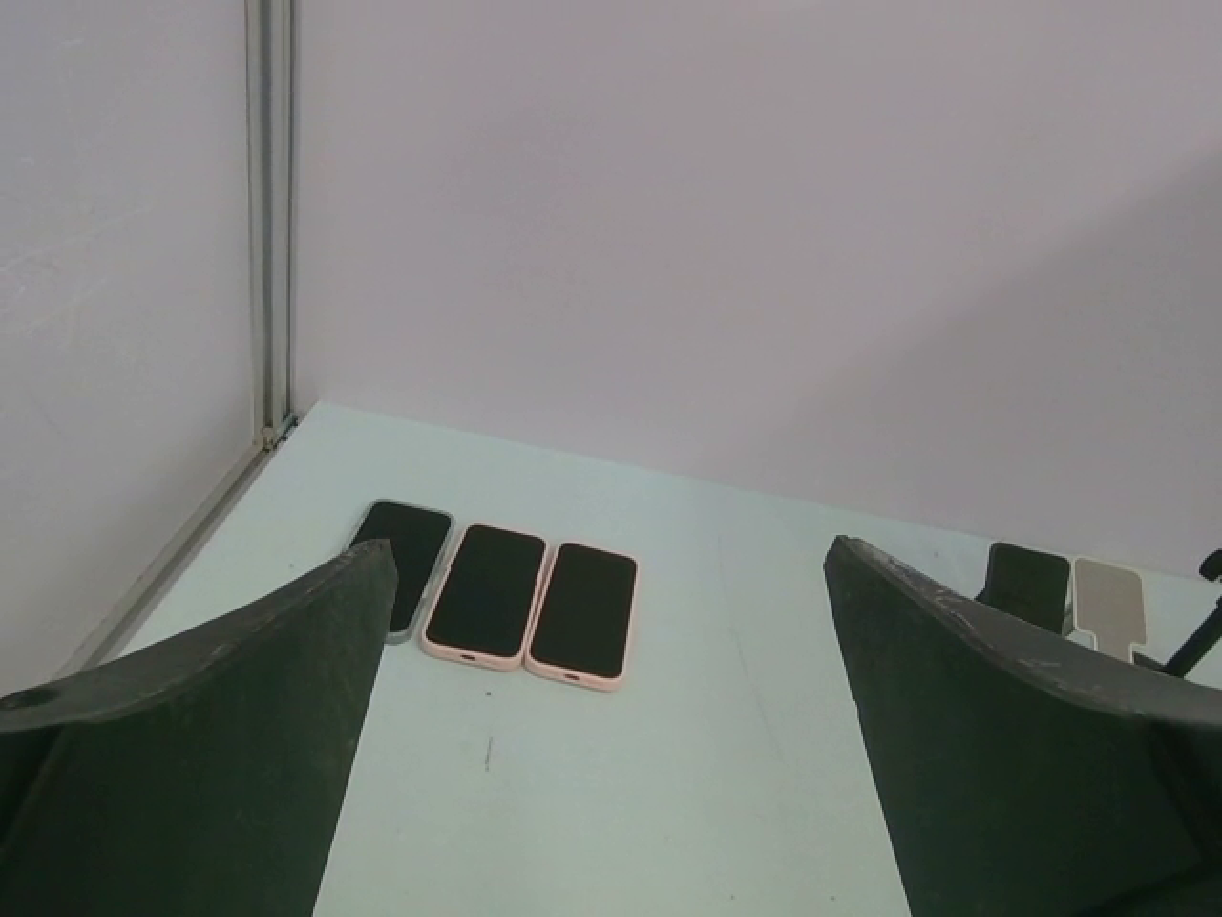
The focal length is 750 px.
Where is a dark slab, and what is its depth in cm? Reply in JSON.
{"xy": [1028, 583], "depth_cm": 59.4}
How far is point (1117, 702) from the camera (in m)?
0.071
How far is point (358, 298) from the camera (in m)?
0.714
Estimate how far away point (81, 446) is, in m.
0.476
